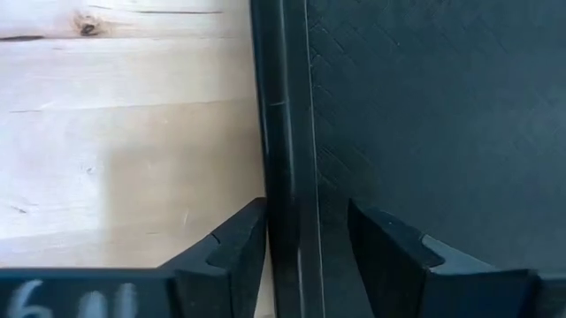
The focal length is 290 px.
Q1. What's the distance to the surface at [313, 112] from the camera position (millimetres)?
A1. 112 mm

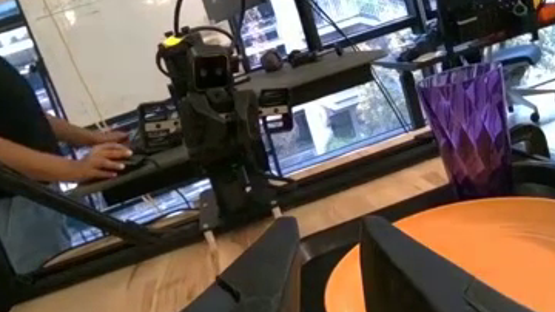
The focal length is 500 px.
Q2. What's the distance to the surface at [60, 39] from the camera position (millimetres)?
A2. 3162 mm

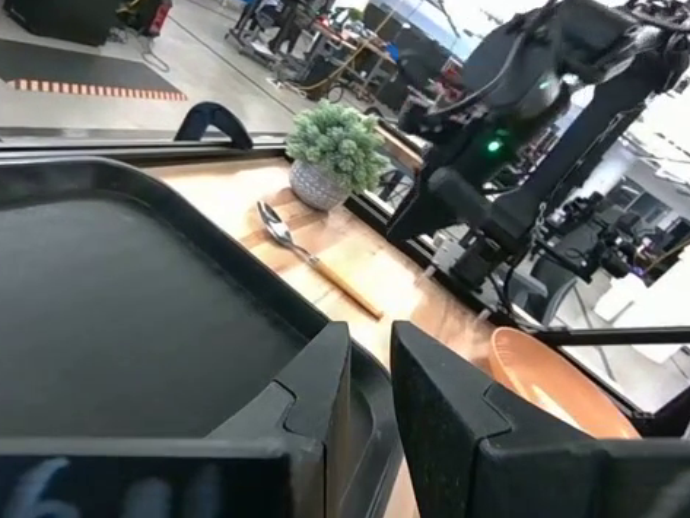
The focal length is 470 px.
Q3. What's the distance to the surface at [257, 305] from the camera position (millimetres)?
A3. 418 mm

